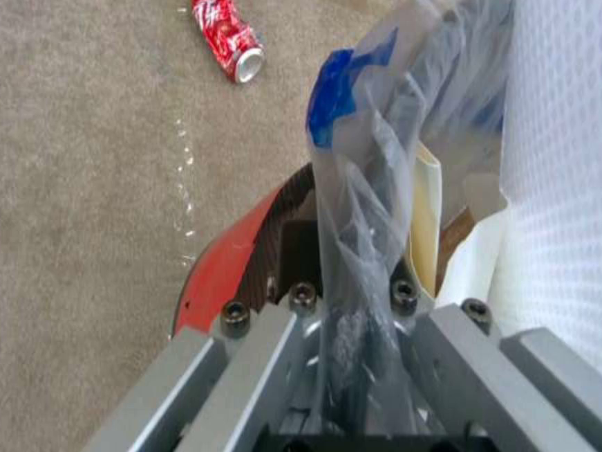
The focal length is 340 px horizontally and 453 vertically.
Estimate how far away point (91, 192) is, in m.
0.414
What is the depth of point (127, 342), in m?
0.385
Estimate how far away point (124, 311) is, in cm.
39.3
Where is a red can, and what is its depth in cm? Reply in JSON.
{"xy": [227, 27], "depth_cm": 52.3}
